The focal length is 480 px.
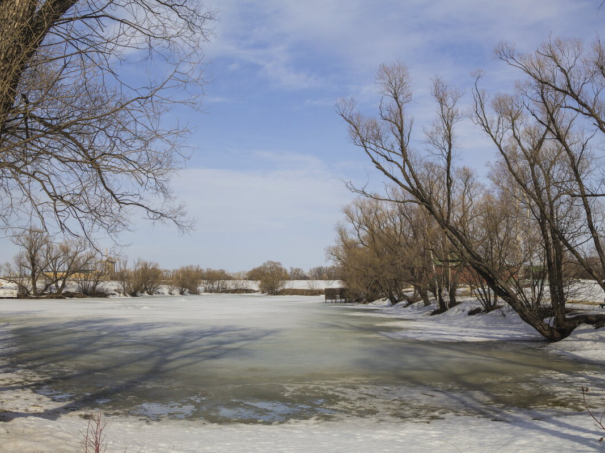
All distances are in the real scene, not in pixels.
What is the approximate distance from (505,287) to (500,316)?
22.2 ft

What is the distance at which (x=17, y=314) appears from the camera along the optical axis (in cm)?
2536

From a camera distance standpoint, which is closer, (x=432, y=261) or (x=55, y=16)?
(x=55, y=16)

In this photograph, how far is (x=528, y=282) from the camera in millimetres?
20403

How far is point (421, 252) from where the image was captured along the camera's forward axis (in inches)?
1177

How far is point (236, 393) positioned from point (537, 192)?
34.3 feet

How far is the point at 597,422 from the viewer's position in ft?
18.3

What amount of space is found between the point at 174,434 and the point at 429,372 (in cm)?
567

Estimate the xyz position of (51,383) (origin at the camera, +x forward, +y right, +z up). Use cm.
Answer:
(843, -432, -270)

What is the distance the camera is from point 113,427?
18.6 ft

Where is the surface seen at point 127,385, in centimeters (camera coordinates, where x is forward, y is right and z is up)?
(833, -298, -272)

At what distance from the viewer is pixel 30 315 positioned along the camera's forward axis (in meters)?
24.8

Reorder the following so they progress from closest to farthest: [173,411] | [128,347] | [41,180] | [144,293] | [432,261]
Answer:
1. [41,180]
2. [173,411]
3. [128,347]
4. [432,261]
5. [144,293]

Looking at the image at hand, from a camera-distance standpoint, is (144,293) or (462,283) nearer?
(462,283)

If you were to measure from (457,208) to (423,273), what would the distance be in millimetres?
4308

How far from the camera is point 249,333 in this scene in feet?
55.5

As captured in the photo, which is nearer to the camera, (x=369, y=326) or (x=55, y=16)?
(x=55, y=16)

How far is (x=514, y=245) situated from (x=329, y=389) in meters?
14.5

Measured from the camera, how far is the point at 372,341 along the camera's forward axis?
14728 mm

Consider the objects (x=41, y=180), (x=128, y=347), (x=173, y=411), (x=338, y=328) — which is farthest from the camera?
(x=338, y=328)

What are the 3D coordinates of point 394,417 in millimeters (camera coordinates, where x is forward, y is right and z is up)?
(6255, 1200, -2488)

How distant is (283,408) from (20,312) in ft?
84.2

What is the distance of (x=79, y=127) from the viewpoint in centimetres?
613
